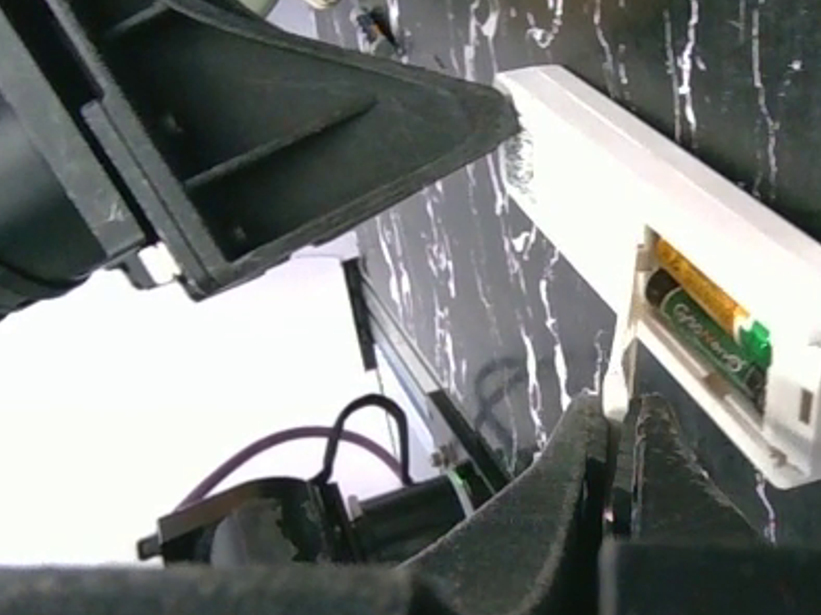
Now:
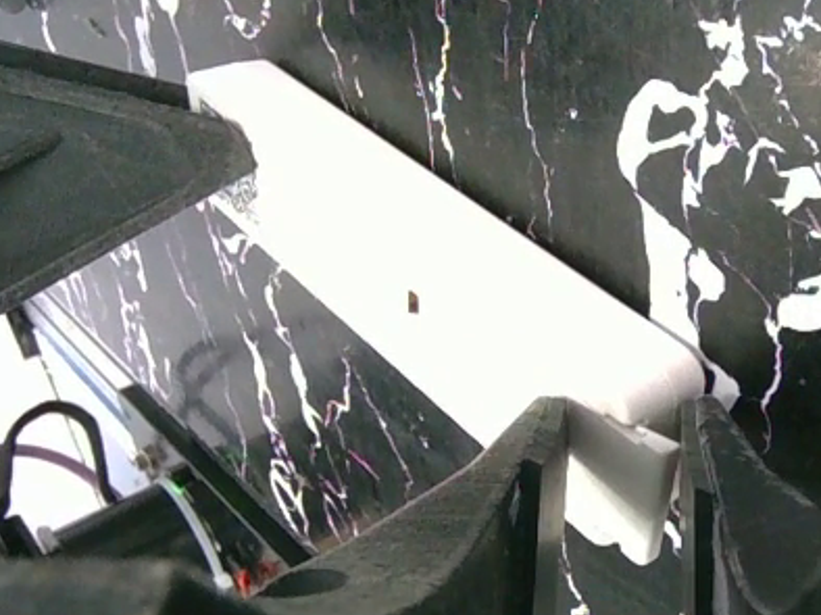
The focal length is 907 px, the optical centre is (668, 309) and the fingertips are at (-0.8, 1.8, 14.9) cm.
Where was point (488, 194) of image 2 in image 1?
[722, 160]
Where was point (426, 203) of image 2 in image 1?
[664, 166]
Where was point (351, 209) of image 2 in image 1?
[600, 172]
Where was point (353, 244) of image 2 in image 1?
[605, 213]
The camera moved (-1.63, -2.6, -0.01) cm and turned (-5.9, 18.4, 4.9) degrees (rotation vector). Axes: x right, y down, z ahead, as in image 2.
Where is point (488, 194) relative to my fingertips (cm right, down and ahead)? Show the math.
In image 1: (722, 160)
Lens distortion: small
Corrected for the turn = (722, 160) rotated by (5.9, -18.4, -4.9) degrees = (405, 63)
Shift in y = 63 - 194 = -131 px
Pixels from centre = 63 - 309 = -246 px
Depth = (focal length * move down - pixels from centre * move ahead) / shift = (907 * (-2.6) - (-246) * (-0.01)) / (-131) = (-2358.2 - 2.46) / (-131) = -2360.66 / (-131) = 18.0 cm
Right of the camera = (x - centre x) * depth / focal length = (488 - 668) * 18.0 / 907 = -3.6 cm
Down from the camera = (y - centre y) * depth / focal length = (194 - 309) * 18.0 / 907 = -2.3 cm
From the fingertips = (right, down, depth) - fingertips = (-3.6, -2.3, 18.0) - (-0.8, 1.8, 14.9) = (-2.8, -4.1, 3.1) cm
Between the fingers? no
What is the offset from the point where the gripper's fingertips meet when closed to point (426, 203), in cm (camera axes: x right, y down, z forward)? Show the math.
In image 1: (664, 166)
Lens distortion: small
Corrected for the turn = (664, 166) rotated by (5.9, -18.4, -4.9) degrees = (340, 70)
Shift in y = 70 - 203 = -133 px
Pixels from centre = 70 - 309 = -239 px
Depth = (focal length * move down - pixels from centre * move ahead) / shift = (907 * (-2.6) - (-239) * (-0.01)) / (-133) = (-2358.2 - 2.39) / (-133) = -2360.59 / (-133) = 17.7 cm
Right of the camera = (x - centre x) * depth / focal length = (426 - 668) * 17.7 / 907 = -4.7 cm
Down from the camera = (y - centre y) * depth / focal length = (203 - 309) * 17.7 / 907 = -2.1 cm
From the fingertips = (right, down, depth) - fingertips = (-4.7, -2.1, 17.7) - (-0.8, 1.8, 14.9) = (-3.9, -3.9, 2.8) cm
Between the fingers? no
